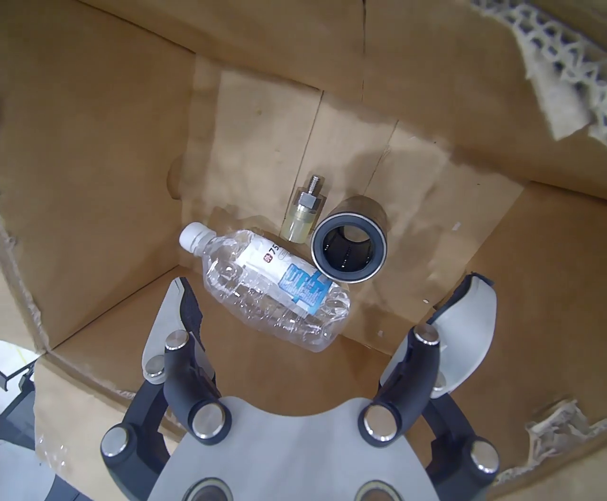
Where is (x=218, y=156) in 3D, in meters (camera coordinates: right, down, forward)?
(-0.077, -0.095, 0.224)

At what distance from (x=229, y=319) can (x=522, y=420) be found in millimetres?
232

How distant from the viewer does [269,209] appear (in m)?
0.235

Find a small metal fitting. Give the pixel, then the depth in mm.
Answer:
[305, 208], 204 mm

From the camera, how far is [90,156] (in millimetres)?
141

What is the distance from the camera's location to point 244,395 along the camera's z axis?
0.185m

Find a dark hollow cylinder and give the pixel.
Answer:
(351,247)

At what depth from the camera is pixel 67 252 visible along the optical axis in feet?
0.503

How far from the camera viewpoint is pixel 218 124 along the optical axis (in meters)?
0.210

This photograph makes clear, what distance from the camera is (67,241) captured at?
0.150 meters

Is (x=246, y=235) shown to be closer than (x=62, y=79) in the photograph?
No

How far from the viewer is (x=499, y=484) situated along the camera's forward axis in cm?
10.3

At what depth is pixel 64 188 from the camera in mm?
135

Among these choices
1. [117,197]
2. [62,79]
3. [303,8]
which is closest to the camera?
[303,8]

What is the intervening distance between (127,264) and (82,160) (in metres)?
0.105

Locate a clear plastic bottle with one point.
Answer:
[274, 280]

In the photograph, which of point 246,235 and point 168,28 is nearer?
point 168,28

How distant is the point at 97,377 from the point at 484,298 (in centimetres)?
23.9

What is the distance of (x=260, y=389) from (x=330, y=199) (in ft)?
0.575

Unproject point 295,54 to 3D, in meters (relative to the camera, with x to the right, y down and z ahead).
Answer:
(0.000, -0.099, 0.108)
